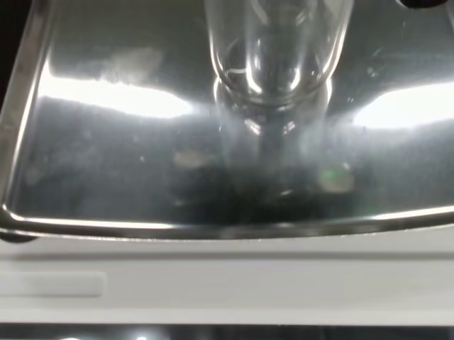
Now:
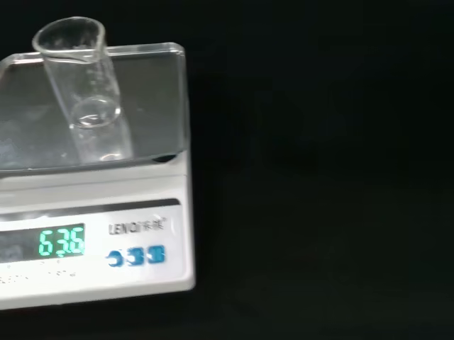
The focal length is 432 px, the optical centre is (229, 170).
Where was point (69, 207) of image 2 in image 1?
[229, 322]
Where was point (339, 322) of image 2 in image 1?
out of view
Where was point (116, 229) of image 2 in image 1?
out of view
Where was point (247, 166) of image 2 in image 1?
out of view
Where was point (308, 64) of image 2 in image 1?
out of view
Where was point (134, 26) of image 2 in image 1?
out of view
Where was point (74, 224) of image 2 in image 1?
out of view
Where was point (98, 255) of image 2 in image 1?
out of view
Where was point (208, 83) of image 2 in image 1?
out of view
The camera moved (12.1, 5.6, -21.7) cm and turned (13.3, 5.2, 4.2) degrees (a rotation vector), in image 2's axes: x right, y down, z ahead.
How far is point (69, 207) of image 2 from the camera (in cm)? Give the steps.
Same point in image 1: (229, 322)
Lens distortion: small
With the camera's turn undone = (229, 322) rotated by (-13.3, -5.2, -4.2) degrees = (204, 449)
Disparity in y = 449 - 207 = 242 px
Pixels from centre = 449 - 170 = 279 px
Depth = (focal length × move down - pixels from centre × move ahead) / disparity = (432 × 5.6 - 279 × (-21.7)) / 242 = (2419.2 - (-6054.3)) / 242 = 8473.5 / 242 = 35.0 cm
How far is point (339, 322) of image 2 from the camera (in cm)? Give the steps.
Same point in image 1: out of view, so can't triangulate
Depth by eye ≈ 33.7 cm
